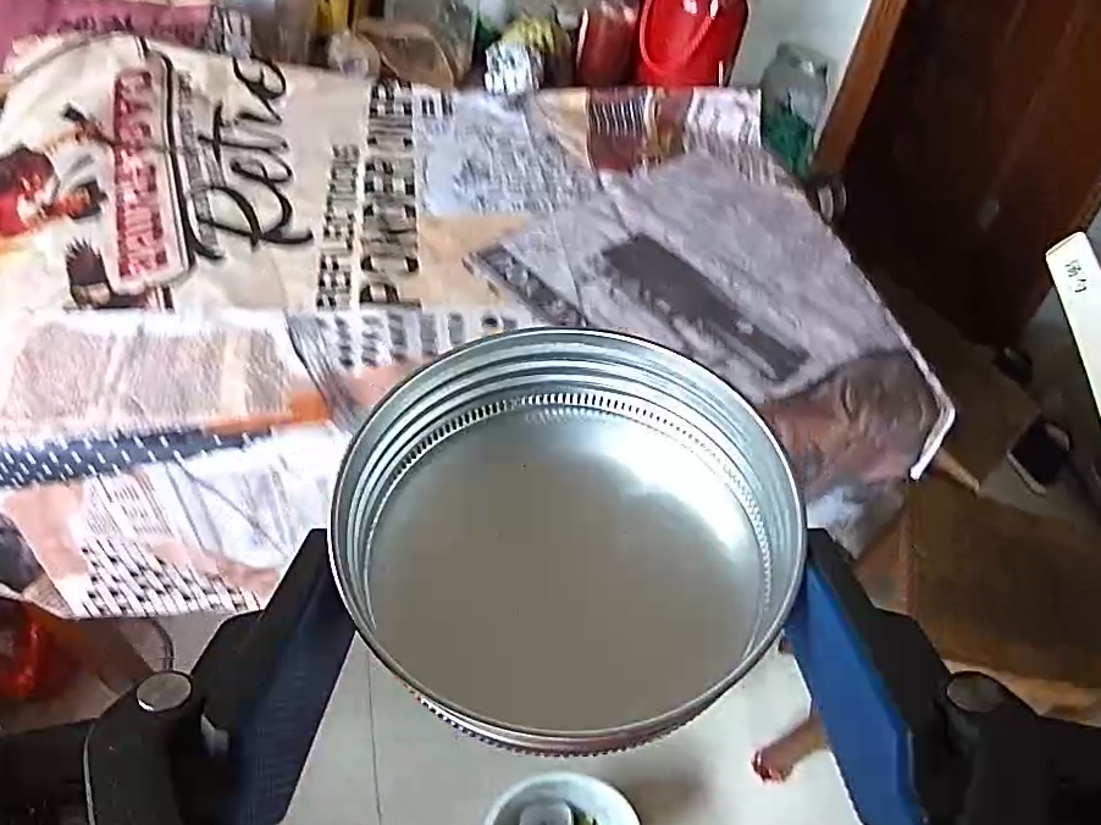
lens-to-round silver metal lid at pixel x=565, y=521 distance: 12.4 centimetres
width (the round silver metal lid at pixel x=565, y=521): 7.4 centimetres
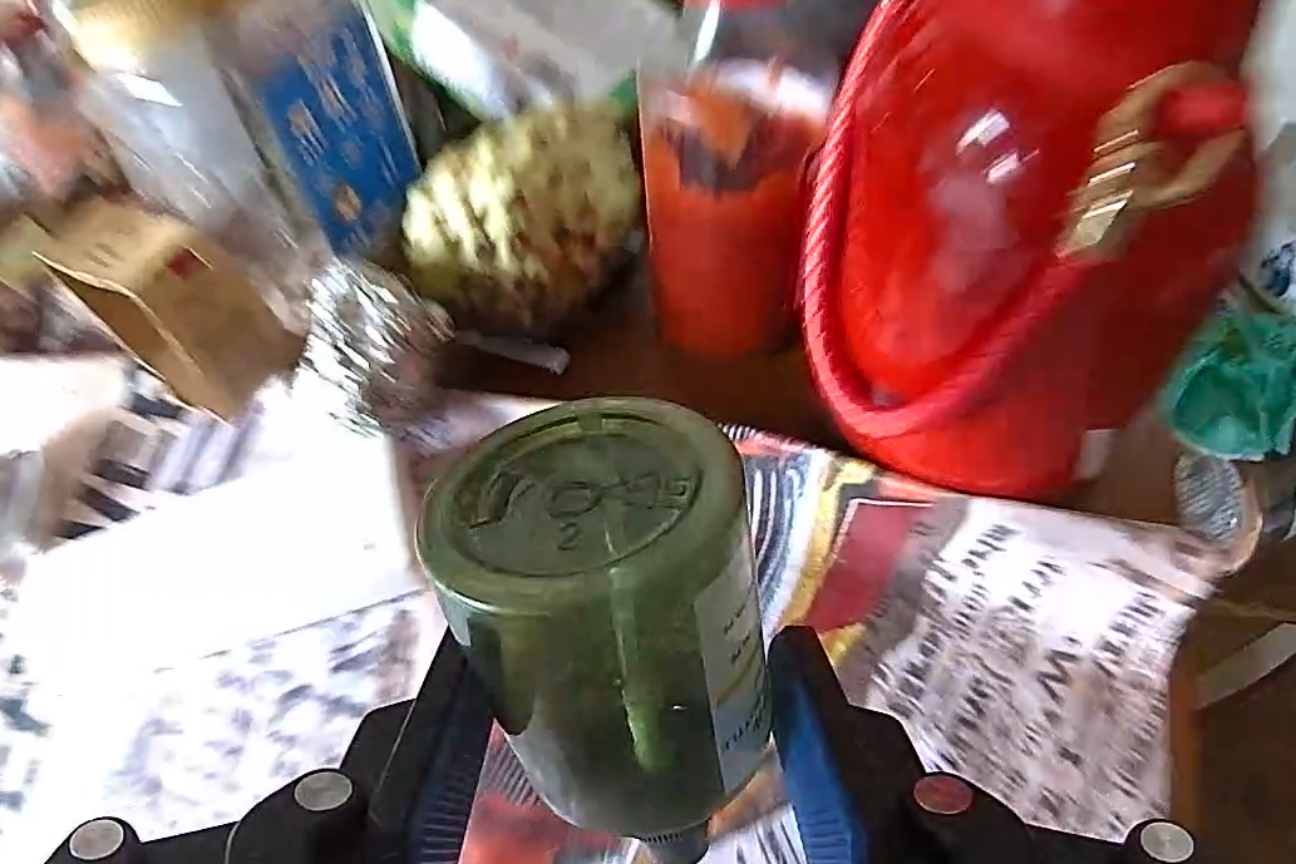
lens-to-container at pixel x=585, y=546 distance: 9.2 centimetres
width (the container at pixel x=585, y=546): 3.7 centimetres
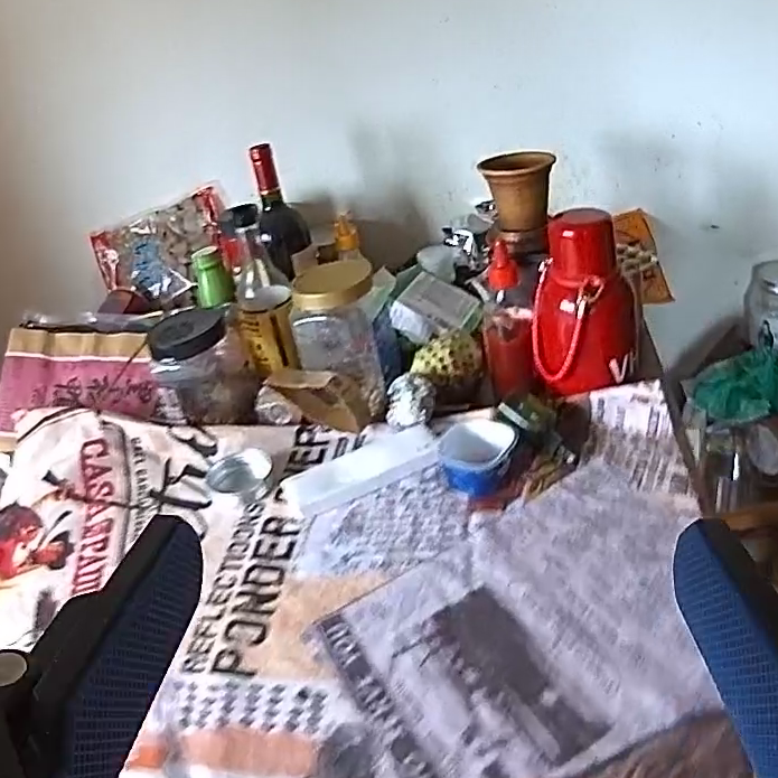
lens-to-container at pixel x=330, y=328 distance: 72.4 centimetres
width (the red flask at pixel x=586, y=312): 9.8 centimetres
